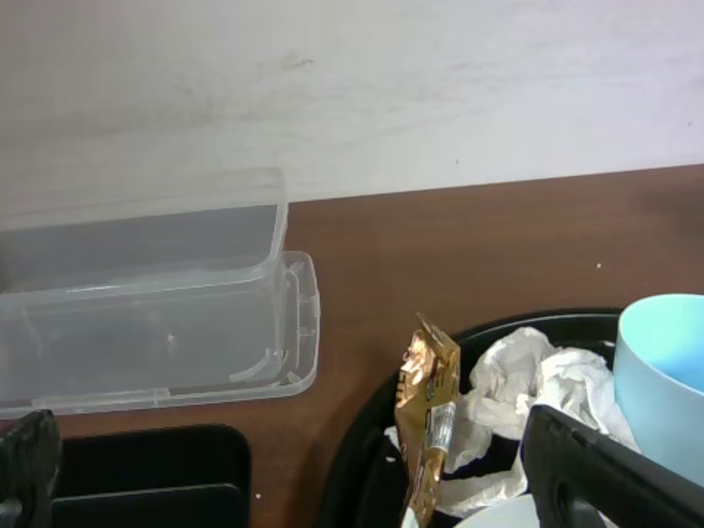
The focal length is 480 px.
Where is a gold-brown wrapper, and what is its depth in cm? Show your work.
Location: (430, 373)
Opposite edges: (396, 416), (452, 426)
Apparent size = √((452 - 396)² + (426 - 416)²) = 57 px
Real size ≈ 3.1 cm
Distance = focal length · real size / apparent size = 480 · 3.1 / 57 = 26.1 cm
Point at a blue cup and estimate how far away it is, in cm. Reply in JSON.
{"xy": [691, 336], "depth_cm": 24.2}
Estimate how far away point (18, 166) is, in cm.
62.8
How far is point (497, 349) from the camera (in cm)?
29.6
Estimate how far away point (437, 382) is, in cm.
28.1
